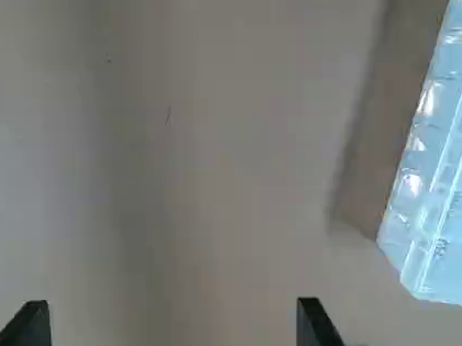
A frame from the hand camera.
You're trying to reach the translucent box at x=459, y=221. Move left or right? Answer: Right, no doubt.
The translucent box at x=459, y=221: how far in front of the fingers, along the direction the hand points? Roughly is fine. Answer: 31 cm from the fingertips.
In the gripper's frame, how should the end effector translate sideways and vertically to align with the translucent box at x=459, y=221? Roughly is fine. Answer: The gripper should go 29 cm right and 6 cm down.
